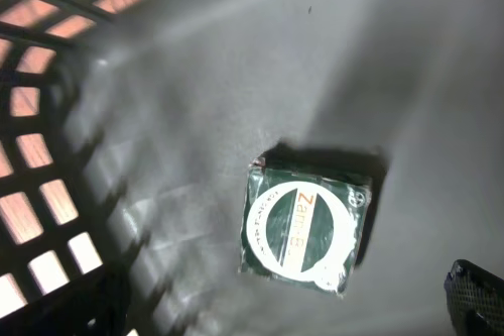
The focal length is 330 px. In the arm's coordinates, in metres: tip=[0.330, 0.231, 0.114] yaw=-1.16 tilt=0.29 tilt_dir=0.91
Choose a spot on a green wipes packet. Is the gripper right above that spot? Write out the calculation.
Green wipes packet: at (307, 202)
Spot straight below the gripper: (302, 204)
Offset right in the image ≈ 0.003 m
Offset up in the image ≈ 0.001 m
Image right, in the arm's axes = (cos(yaw), sin(yaw)) = (cos(-1.16), sin(-1.16)) = (0.399, -0.917)
Image up, in the arm's axes = (-sin(yaw), cos(yaw)) = (0.917, 0.399)
Move = offset right * image right + offset up * image up = 0.003 * (0.399, -0.917) + 0.001 * (0.917, 0.399) = (0.002, -0.002) m
Target = tip + move = (0.330, 0.231) + (0.002, -0.002) = (0.332, 0.229) m
Distance to move = sqrt(0.002^2 + (-0.002)^2) = 0.003 m
Lined up (within 0.02 m)? 0.003 < 0.02, so yes
